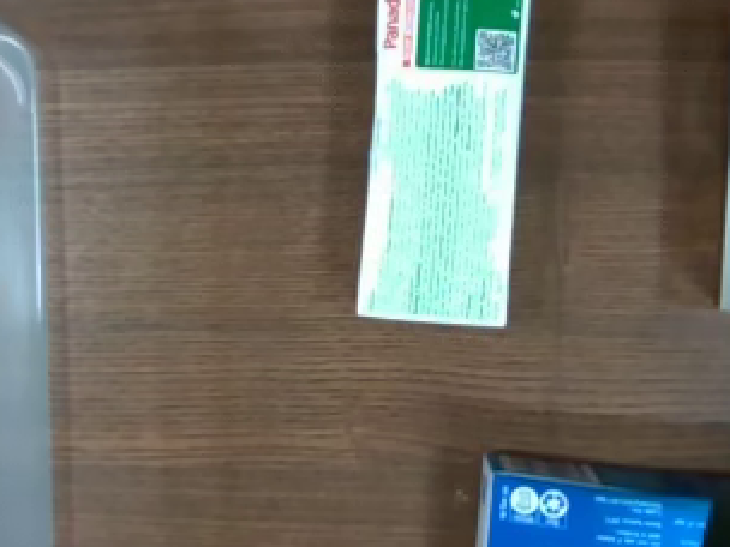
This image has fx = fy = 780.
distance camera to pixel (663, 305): 11.3 in.
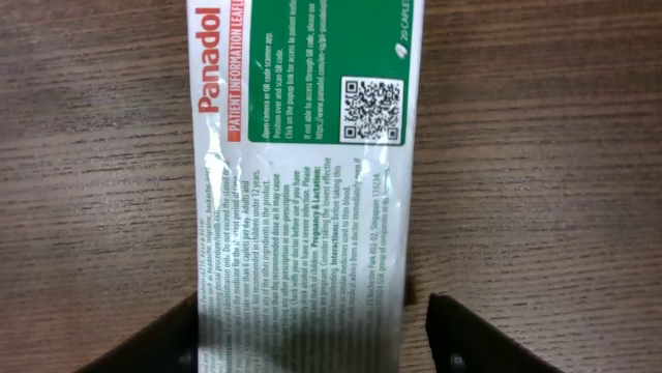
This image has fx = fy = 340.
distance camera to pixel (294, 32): 2.7 in.
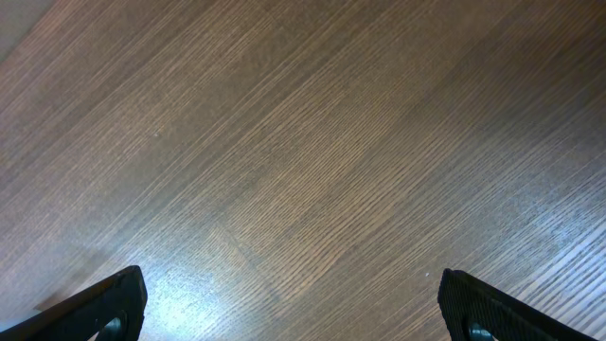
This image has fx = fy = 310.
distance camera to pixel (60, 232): 12.2 in.
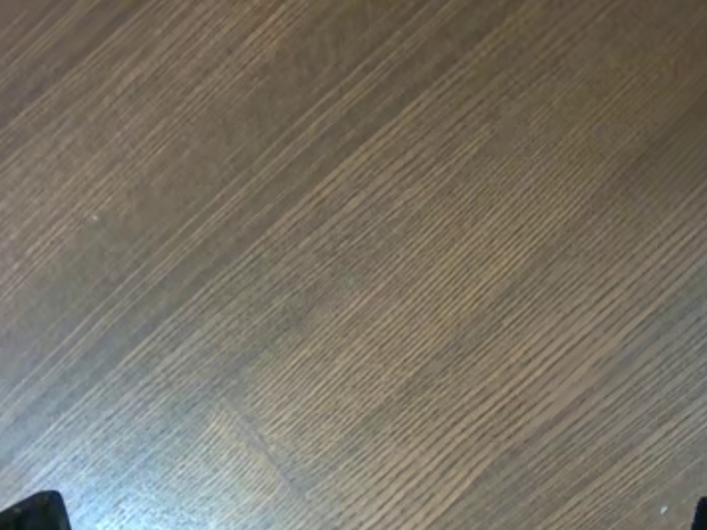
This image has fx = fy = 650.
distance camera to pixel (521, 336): 10.6 in.
